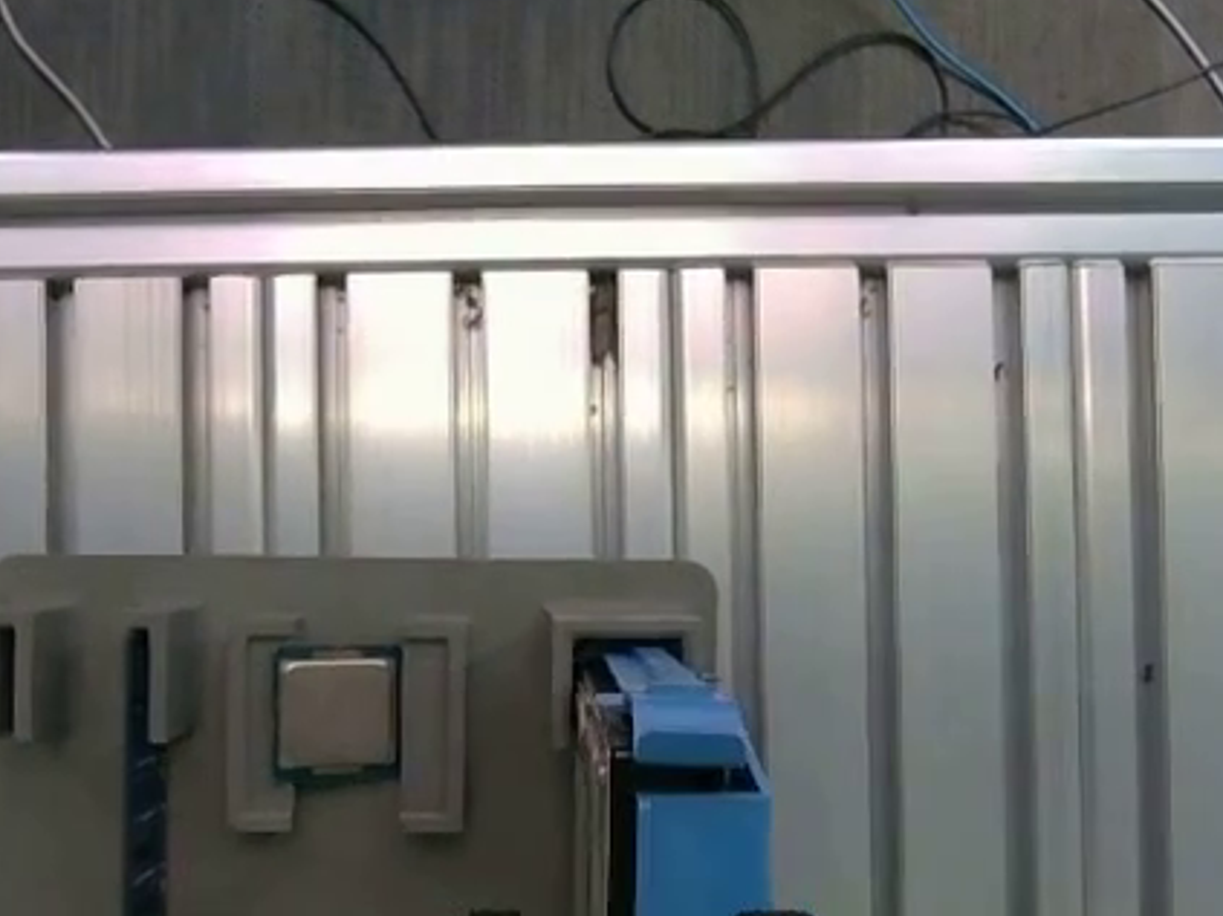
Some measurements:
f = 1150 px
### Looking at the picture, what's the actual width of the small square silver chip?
approx. 32 millimeters

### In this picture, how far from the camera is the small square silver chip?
approx. 316 millimeters

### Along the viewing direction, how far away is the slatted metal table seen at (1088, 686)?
approx. 339 millimeters

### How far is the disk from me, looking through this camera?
approx. 175 millimeters

